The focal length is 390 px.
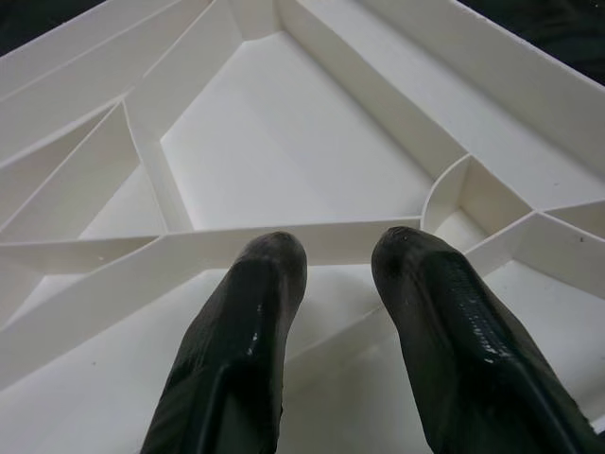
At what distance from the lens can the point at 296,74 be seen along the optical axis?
8.00 inches

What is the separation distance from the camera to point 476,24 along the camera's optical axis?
0.153 metres

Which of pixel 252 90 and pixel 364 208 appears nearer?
pixel 364 208

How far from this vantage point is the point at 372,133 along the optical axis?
0.556ft

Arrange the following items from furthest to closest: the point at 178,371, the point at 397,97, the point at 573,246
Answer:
the point at 397,97, the point at 573,246, the point at 178,371

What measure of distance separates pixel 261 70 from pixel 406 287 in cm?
17.5

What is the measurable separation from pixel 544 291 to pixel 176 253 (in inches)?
4.88

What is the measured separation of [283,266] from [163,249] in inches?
3.01

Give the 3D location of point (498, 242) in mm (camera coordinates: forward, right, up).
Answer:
(117, 58, -4)

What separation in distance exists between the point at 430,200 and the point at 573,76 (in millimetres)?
62

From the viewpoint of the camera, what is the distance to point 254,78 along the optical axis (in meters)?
0.211

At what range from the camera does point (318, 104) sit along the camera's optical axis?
18.8cm

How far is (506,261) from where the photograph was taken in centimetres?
12.7

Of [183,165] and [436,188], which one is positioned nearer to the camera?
[436,188]

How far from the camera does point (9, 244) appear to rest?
6.08 inches

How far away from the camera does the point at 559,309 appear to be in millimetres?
115

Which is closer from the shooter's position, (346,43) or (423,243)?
(423,243)

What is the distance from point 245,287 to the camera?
6.8 cm

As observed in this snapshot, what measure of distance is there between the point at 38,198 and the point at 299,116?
122 millimetres

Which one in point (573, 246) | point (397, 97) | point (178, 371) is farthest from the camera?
point (397, 97)

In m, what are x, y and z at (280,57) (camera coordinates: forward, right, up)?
(0.215, -0.015, 0.096)

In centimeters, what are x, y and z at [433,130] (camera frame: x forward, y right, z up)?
(14.1, 4.6, 3.6)

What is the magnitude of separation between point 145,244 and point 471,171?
11.6cm
